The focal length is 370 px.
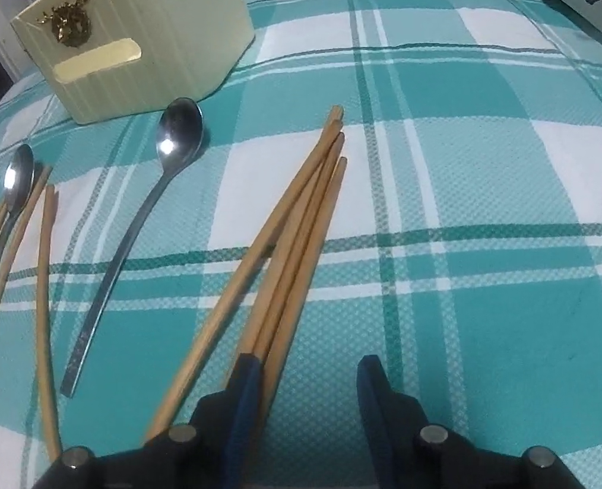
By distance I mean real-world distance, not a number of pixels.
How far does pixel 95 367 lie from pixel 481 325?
0.17 m

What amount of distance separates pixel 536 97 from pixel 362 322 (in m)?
0.19

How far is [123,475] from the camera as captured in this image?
2.45 inches

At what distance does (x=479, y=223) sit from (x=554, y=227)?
0.04 meters

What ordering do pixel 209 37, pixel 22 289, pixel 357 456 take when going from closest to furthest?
pixel 357 456 → pixel 22 289 → pixel 209 37

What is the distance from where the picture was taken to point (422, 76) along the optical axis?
212 mm

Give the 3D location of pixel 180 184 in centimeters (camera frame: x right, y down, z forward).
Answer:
(-6.7, -3.4, 19.4)

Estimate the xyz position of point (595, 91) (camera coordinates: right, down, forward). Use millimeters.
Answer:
(213, -117, 184)

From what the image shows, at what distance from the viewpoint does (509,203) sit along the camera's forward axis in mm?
148

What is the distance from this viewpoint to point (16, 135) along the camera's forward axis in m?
0.32

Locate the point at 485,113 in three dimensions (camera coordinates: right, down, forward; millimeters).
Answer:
(107, -78, 184)

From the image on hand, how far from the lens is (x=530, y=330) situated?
4.56 inches

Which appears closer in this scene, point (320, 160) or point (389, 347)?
point (389, 347)

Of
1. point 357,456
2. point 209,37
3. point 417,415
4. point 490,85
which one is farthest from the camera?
point 209,37

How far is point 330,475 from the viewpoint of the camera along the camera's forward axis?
0.340 feet

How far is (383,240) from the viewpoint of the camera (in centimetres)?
15.1

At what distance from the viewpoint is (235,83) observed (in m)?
0.24

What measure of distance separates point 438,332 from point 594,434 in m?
0.08

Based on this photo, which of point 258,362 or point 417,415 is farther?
point 258,362

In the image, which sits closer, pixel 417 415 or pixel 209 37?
pixel 417 415

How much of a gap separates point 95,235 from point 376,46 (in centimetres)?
23.2

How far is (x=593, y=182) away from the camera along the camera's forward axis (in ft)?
0.47

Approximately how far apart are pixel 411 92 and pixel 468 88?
3.9 cm
